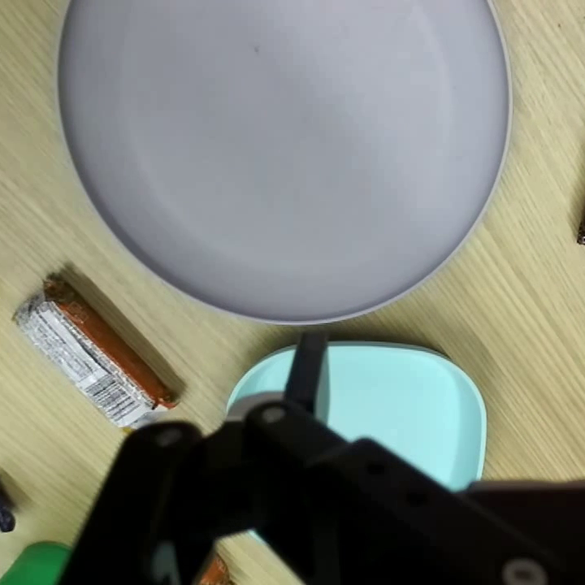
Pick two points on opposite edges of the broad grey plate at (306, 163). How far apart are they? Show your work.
Real span ≈ 26.1 cm
Edge pixels: (73, 162), (502, 162)
Apparent span = 502 − 73 = 429 px
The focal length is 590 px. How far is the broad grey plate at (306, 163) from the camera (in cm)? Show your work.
Distance = focal length × real span ÷ apparent span = 590 × 26.1 ÷ 429 = 35.9 cm
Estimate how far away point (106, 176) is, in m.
0.365
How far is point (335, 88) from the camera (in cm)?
35.7
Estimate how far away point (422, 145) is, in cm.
37.3
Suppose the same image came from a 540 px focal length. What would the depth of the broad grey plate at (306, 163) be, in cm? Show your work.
Distance = focal length × real span ÷ apparent span = 540 × 26.1 ÷ 429 = 32.9 cm
